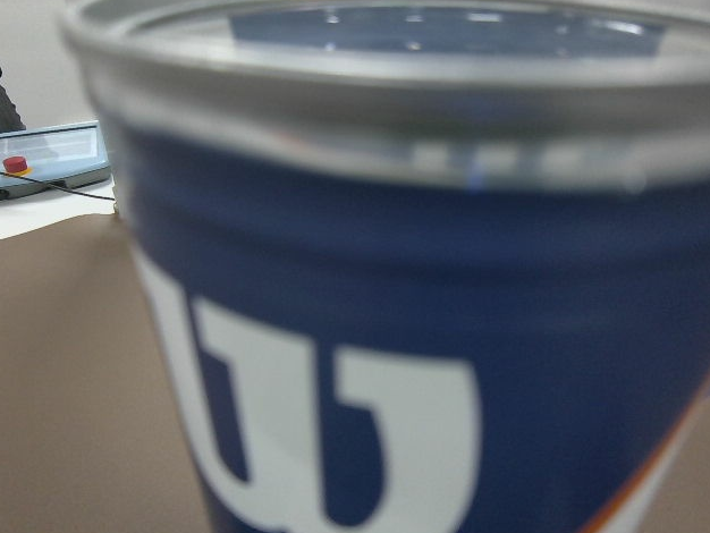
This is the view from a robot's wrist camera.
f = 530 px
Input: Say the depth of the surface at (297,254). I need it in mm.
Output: It's about 158 mm away.
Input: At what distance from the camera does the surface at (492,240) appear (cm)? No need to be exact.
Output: The surface at (492,240) sits about 16 cm away.
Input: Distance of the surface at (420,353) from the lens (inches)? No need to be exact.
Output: It's roughly 6 in from the lens.
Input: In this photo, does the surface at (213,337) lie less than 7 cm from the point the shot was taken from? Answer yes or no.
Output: No.
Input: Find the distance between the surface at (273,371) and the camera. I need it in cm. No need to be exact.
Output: Roughly 15 cm.
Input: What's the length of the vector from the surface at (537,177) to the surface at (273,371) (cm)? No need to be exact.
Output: Straight line: 10 cm.
